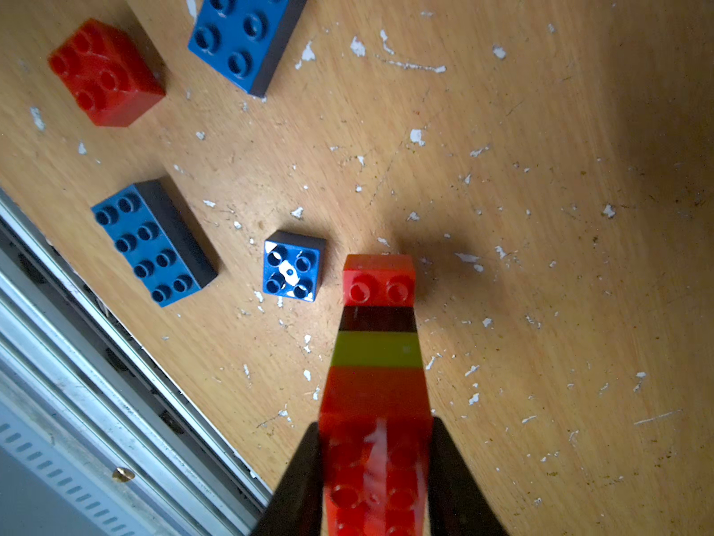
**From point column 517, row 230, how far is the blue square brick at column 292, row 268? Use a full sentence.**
Measured point to point, point column 517, row 230 and the blue square brick at column 292, row 268 are 13.2 centimetres apart.

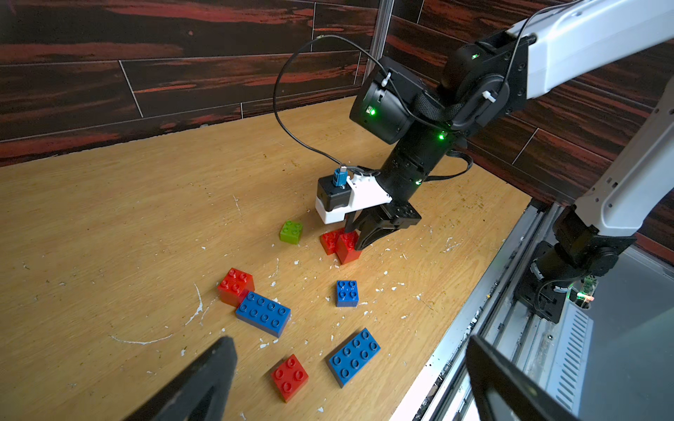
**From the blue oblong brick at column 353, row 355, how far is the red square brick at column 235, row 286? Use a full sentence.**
Measured point to point, the blue oblong brick at column 353, row 355 and the red square brick at column 235, row 286 are 17.3 centimetres apart.

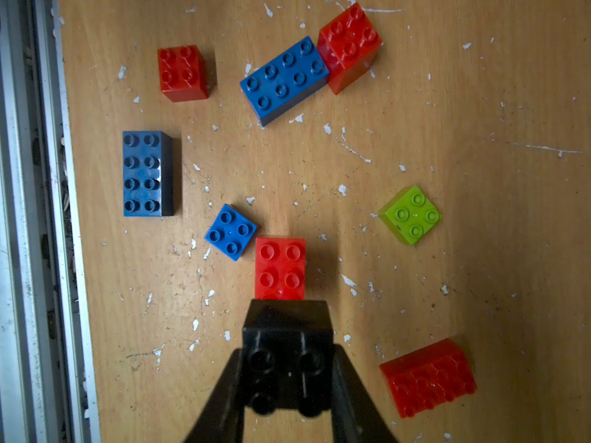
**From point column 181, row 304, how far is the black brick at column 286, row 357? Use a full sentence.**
Measured point to point, point column 181, row 304 and the black brick at column 286, row 357 are 16.3 centimetres apart.

